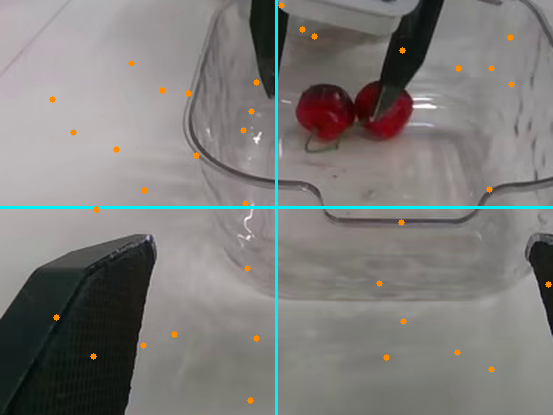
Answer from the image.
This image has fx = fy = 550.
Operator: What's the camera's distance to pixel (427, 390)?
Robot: ~20.4 cm
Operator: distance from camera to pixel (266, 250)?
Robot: ~25.0 cm
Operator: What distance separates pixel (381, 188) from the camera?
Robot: ~27.8 cm
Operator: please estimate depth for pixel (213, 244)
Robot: ~25.6 cm
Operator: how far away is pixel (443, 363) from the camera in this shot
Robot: ~21.2 cm
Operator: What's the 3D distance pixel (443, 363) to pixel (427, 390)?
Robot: ~1.3 cm
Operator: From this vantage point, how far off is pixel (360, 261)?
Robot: ~24.4 cm
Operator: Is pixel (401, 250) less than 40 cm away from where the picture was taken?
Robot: yes
